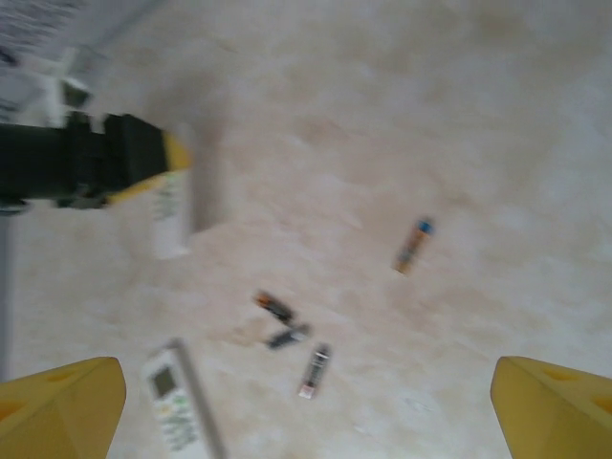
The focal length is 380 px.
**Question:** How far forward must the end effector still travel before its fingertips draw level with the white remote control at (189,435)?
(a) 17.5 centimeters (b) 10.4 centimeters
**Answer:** a

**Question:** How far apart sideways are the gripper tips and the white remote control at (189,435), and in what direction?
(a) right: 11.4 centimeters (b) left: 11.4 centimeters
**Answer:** b

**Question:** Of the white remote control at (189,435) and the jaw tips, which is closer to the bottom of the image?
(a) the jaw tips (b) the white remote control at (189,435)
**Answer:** b

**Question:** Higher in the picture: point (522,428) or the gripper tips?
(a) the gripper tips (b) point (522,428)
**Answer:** a

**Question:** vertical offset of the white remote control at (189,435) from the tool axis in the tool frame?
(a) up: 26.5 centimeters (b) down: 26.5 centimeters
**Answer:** b

